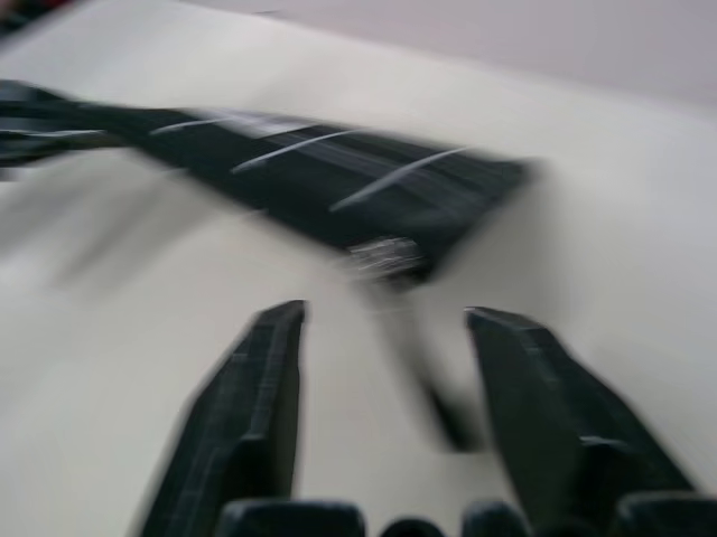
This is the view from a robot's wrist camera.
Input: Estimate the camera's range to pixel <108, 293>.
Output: 227 millimetres
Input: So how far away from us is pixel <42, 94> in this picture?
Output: 217 millimetres
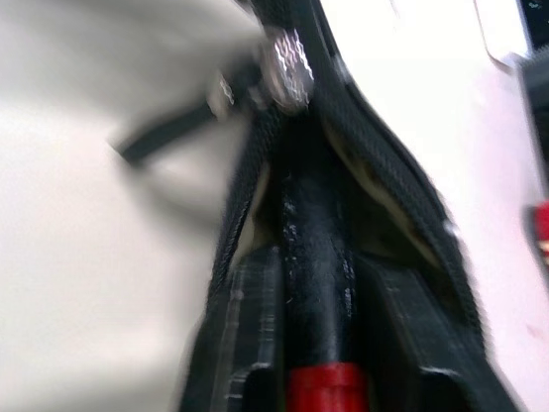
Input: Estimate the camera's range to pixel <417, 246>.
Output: 81 millimetres
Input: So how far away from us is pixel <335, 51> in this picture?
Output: 98 millimetres
